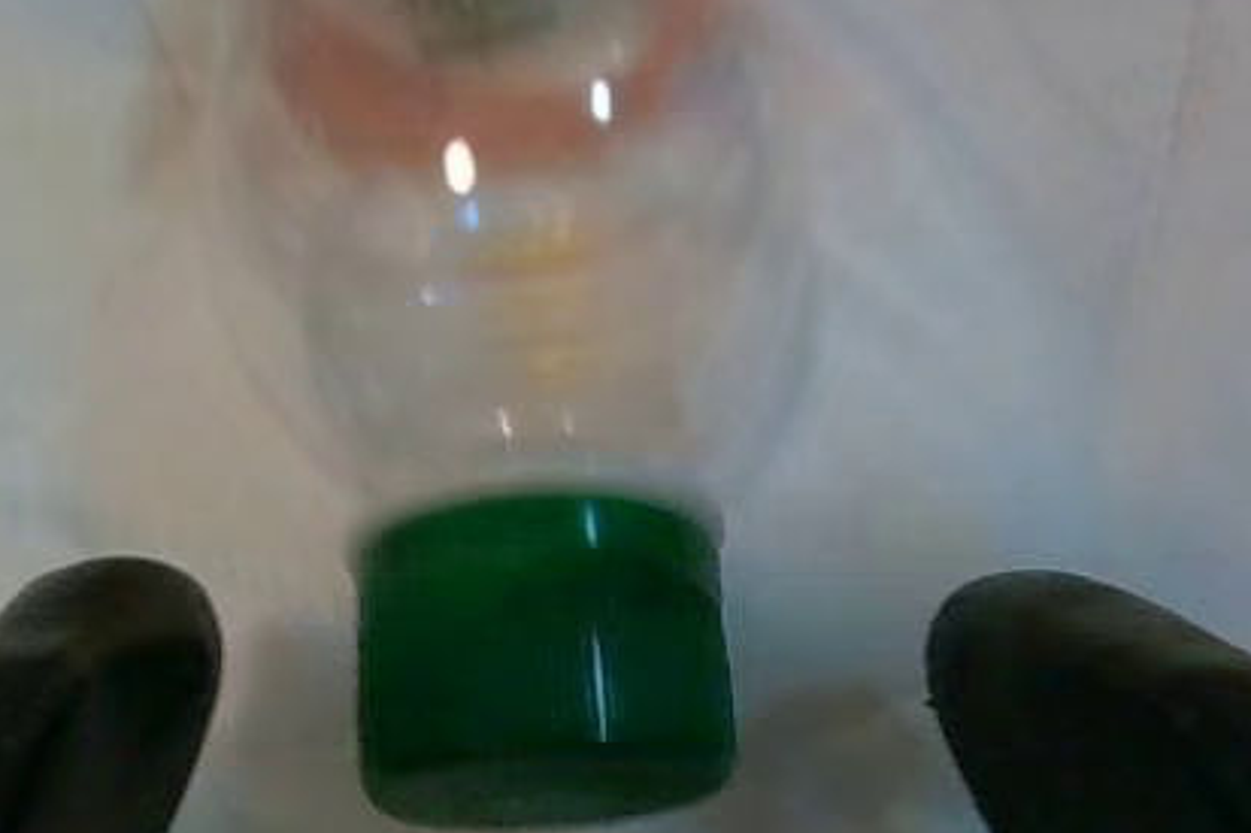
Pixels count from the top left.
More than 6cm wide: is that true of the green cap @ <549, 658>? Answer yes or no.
No
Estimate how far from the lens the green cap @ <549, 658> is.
95mm
